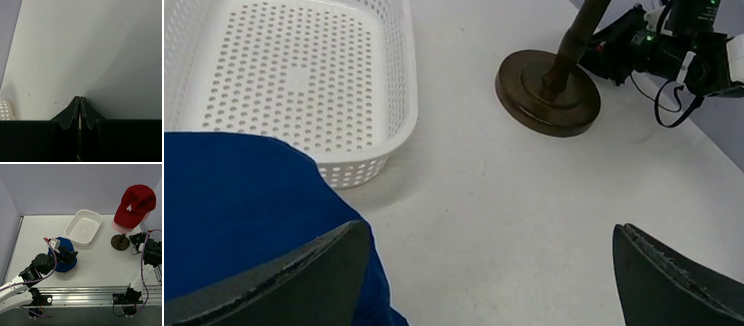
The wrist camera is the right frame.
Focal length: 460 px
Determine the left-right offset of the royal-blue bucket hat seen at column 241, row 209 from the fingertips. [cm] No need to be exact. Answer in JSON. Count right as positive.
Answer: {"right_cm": -11}
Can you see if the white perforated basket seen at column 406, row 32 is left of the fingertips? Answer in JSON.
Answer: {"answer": true}
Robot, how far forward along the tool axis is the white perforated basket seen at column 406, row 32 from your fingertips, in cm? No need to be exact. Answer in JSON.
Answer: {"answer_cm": 37}
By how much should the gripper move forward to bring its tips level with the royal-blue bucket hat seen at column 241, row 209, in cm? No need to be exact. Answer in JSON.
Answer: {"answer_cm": 3}
